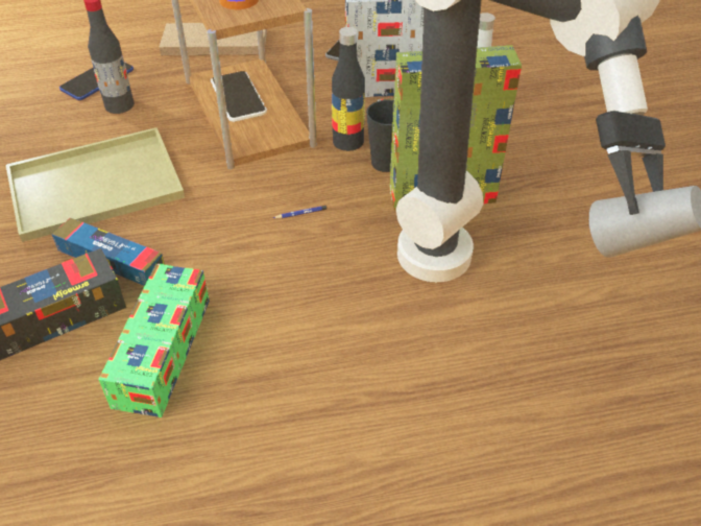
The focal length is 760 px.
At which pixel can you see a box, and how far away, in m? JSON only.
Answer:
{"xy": [113, 247], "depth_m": 1.203}

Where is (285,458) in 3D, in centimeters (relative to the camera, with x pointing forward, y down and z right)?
(99.3, 25.6, -8.5)

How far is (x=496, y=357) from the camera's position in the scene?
110.6 centimetres

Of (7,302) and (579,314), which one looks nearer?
(7,302)

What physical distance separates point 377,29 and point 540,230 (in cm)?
49.8

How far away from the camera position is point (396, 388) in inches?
42.06

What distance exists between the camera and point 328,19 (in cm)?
177.2

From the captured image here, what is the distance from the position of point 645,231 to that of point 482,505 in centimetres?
38.6

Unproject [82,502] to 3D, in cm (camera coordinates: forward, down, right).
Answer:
(94.9, 30.1, -33.7)

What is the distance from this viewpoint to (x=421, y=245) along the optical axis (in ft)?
3.830

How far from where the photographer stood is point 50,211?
1.315 m

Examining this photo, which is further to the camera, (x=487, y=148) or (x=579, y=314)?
(x=487, y=148)

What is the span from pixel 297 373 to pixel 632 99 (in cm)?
56.5

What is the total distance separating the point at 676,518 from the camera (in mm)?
941

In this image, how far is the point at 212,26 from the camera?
1211mm

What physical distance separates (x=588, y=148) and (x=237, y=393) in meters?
0.816

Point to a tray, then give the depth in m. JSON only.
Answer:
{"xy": [92, 183], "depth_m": 1.367}

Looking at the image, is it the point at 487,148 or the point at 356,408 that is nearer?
the point at 356,408

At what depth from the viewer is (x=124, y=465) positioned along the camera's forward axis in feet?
3.229
